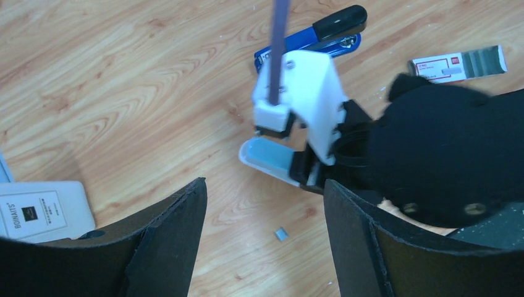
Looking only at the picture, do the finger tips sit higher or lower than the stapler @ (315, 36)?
lower

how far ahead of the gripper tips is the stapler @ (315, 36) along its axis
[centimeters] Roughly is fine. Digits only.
24

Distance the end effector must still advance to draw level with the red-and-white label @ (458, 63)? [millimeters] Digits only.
240

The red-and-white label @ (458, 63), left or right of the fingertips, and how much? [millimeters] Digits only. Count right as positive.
262

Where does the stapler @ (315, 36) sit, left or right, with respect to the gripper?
right

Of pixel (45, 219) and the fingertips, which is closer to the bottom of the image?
pixel (45, 219)

